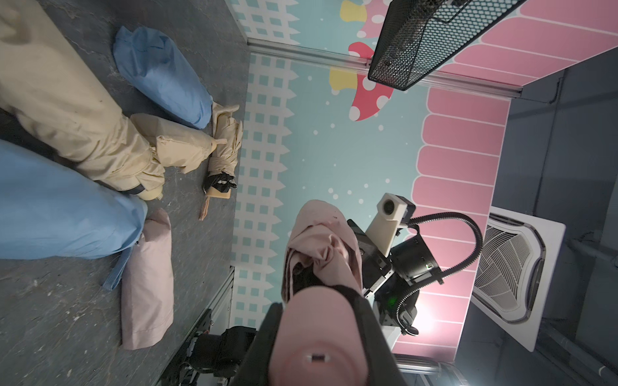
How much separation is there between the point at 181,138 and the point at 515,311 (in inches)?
96.81

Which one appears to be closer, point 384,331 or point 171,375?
point 384,331

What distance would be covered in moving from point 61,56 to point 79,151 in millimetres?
63

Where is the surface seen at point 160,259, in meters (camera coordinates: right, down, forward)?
(-0.194, 0.081, 0.296)

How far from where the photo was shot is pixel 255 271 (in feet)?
2.747

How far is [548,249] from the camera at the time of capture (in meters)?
1.552

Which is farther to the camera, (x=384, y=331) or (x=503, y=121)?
(x=503, y=121)

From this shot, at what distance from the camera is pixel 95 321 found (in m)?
0.266

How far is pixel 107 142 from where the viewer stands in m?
0.191

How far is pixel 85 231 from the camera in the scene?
18.5 cm

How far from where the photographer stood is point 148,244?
27.6 cm

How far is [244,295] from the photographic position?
84.9 centimetres

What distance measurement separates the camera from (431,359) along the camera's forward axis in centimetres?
87.7

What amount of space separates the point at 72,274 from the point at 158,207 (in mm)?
134

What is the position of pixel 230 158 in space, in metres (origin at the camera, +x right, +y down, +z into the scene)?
(-0.180, -0.075, 0.514)

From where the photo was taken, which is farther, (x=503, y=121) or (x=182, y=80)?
(x=503, y=121)

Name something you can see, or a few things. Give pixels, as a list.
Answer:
- pink umbrella (320, 228)

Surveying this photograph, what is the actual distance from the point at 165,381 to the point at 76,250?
396 millimetres
